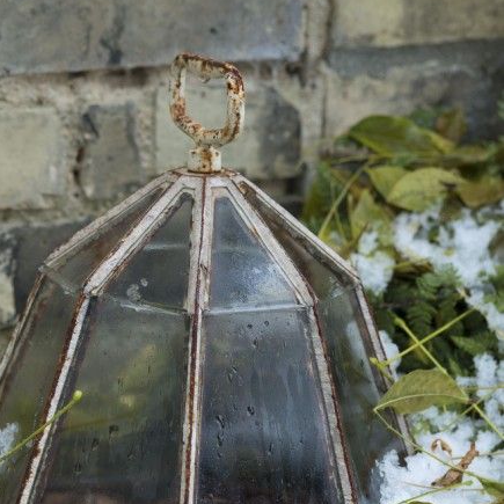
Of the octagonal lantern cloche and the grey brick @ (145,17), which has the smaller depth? The octagonal lantern cloche
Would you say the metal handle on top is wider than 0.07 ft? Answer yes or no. Yes
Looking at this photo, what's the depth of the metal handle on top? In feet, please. 4 ft
